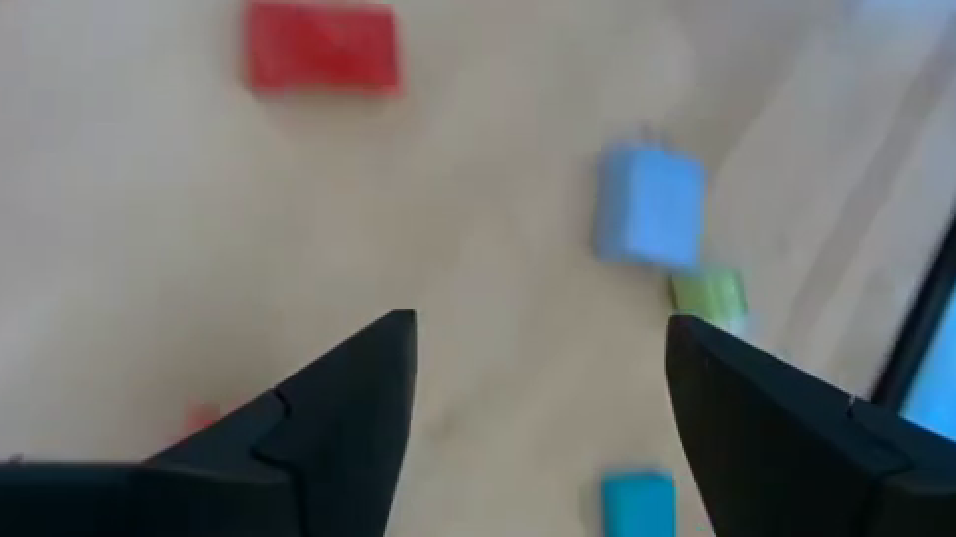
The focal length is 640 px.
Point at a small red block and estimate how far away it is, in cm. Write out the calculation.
Location: (322, 44)
Edges: (246, 44), (395, 44)
Apparent size = 395 - 246 = 149 px
True size ≈ 6.0 cm
Distance from the camera = focal length · true size / apparent size = 640 · 6.0 / 149 = 25.8 cm
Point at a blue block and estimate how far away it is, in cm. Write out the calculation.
Location: (653, 179)
Edges: (645, 261), (657, 147)
Apparent size = √((657 - 645)² + (261 - 147)²) = 115 px
True size ≈ 5.7 cm
Distance from the camera = focal length · true size / apparent size = 640 · 5.7 / 115 = 31.7 cm
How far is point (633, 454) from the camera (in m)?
0.33
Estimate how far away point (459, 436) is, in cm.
28.8
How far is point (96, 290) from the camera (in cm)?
23.1
